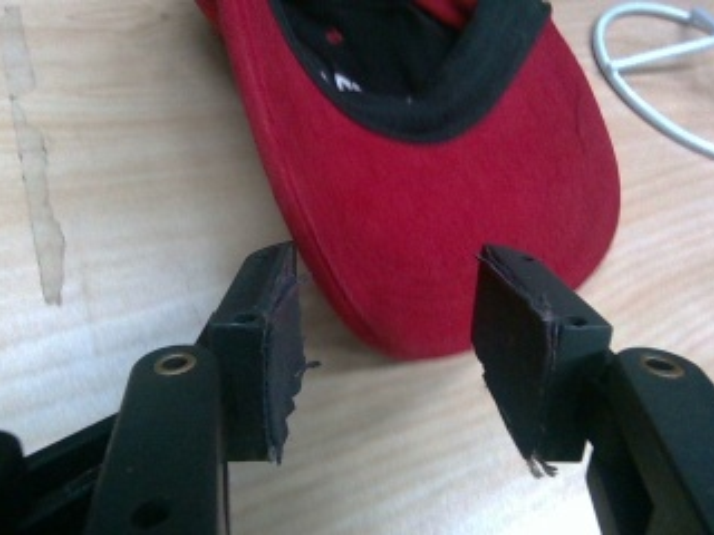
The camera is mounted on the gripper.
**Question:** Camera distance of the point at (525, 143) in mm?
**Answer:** 210 mm.

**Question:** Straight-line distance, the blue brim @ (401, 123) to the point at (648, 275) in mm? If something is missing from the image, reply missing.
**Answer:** missing

